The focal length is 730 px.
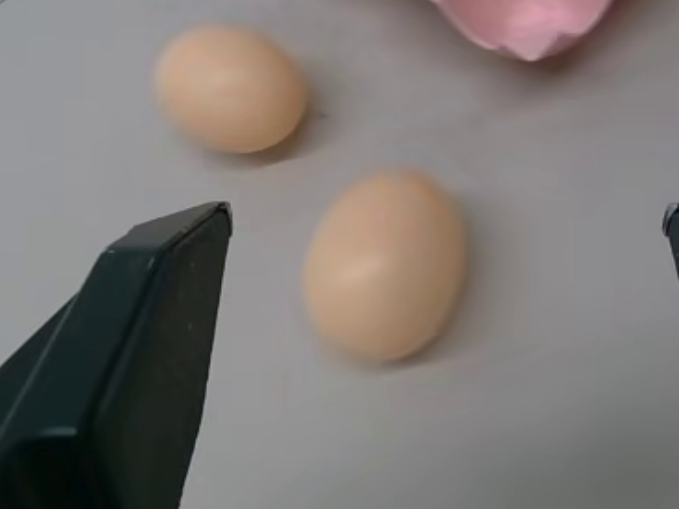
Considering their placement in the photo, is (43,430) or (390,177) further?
(390,177)

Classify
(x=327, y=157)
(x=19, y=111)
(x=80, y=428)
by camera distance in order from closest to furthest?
(x=80, y=428)
(x=327, y=157)
(x=19, y=111)

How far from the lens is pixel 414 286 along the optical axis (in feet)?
0.533

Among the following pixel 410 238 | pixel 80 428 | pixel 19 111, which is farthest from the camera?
pixel 19 111

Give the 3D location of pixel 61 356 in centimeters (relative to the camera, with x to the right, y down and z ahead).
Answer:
(-2.4, 0.9, 6.6)

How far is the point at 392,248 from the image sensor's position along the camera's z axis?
0.164 m

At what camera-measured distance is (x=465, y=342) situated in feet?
0.595

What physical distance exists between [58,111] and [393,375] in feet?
0.535

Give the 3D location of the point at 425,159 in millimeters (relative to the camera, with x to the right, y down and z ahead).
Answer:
(25, -28, 208)

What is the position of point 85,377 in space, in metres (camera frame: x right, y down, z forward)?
(-0.022, 0.010, 0.064)

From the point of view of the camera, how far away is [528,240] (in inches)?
7.37

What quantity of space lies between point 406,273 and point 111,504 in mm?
104

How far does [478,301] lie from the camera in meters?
0.185

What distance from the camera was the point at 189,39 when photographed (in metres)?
0.207

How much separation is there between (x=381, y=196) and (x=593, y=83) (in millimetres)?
77

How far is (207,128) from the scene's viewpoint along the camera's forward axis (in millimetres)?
208

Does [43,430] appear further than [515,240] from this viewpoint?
No

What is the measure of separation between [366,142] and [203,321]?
0.135 metres

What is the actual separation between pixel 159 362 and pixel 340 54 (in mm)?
179

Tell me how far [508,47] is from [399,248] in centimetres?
6.9

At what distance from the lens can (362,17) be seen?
0.238 metres

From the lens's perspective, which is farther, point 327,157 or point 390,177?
point 327,157

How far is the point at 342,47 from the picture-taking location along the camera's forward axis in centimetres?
23.5
